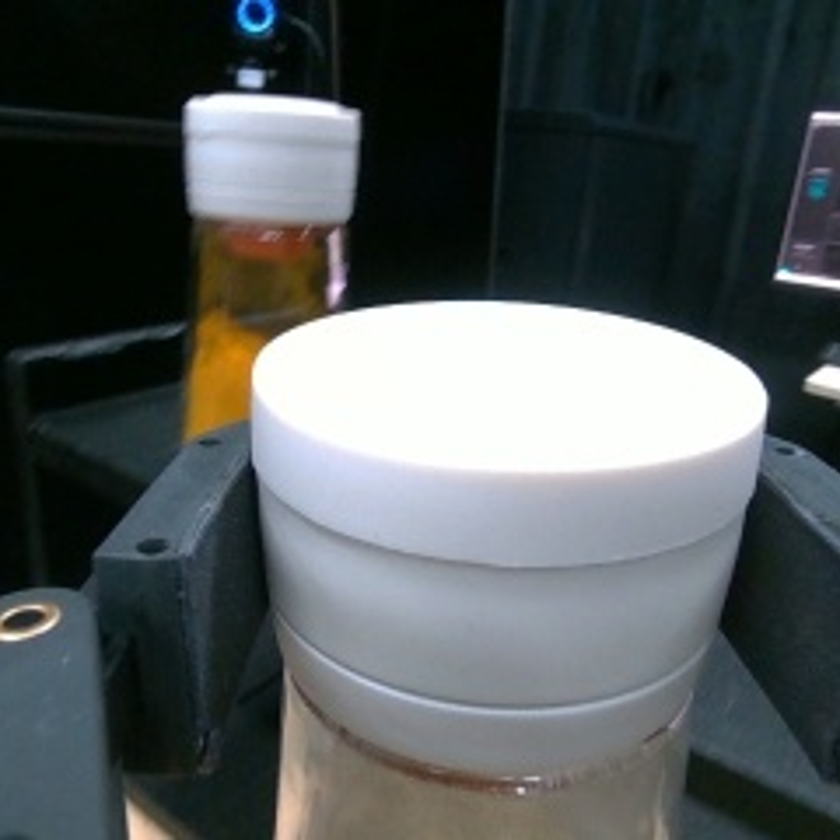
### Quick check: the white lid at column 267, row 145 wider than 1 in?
yes

